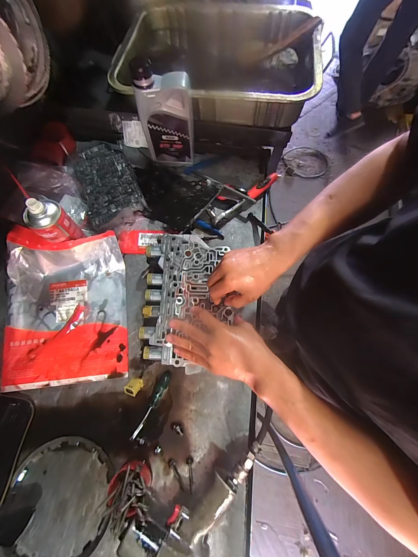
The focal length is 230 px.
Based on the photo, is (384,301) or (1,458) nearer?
(384,301)

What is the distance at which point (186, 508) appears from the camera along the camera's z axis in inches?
15.47

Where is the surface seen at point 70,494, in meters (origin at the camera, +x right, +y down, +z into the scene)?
(-0.261, 0.407, 0.442)

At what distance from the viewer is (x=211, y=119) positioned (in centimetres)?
58.8

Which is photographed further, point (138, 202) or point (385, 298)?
point (138, 202)

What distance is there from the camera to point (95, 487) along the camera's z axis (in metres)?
0.438

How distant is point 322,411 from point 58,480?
1.662 feet

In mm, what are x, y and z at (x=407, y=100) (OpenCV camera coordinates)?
(1356, -1217, 1597)

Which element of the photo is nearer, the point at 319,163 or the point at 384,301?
the point at 384,301

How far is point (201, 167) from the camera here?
0.650m

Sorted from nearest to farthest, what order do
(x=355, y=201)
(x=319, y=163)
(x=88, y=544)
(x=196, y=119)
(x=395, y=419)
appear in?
(x=395, y=419) < (x=355, y=201) < (x=88, y=544) < (x=196, y=119) < (x=319, y=163)

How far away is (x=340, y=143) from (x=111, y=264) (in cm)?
171.2

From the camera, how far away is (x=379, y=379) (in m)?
0.229

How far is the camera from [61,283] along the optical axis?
0.542 metres

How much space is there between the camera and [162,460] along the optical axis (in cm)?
45.4

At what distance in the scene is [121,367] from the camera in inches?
19.54

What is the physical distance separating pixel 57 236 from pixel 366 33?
1835 mm

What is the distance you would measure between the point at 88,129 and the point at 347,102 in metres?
1.802

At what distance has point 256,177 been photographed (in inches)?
24.53

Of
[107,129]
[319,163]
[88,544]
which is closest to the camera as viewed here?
[88,544]

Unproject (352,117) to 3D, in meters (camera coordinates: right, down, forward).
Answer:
(0.878, -0.985, 1.430)

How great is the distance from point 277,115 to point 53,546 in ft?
3.153

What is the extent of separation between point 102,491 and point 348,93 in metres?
2.286
